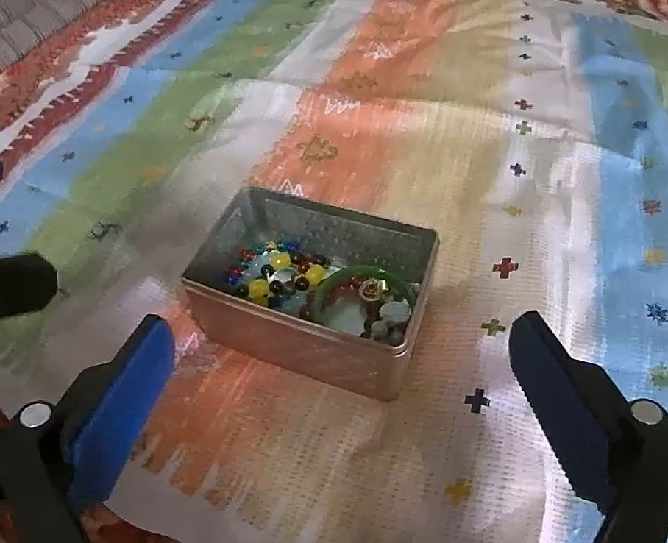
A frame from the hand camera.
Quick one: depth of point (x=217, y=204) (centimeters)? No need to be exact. approx. 38 centimeters
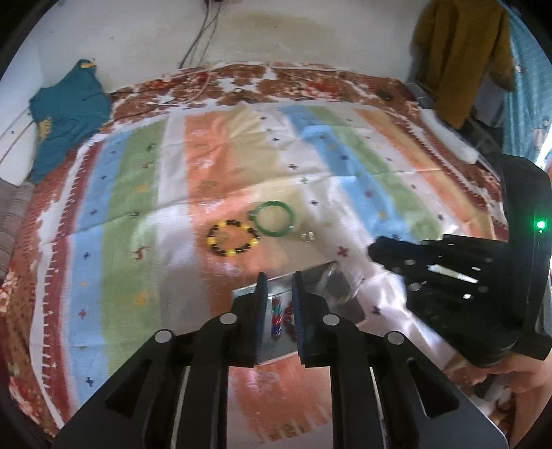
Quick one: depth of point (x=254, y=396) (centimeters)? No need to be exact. approx. 20 centimeters
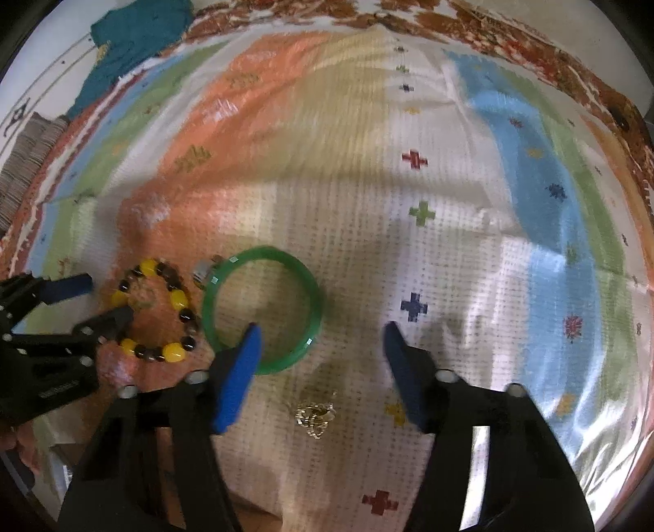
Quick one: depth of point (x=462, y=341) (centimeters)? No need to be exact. approx. 12 centimeters
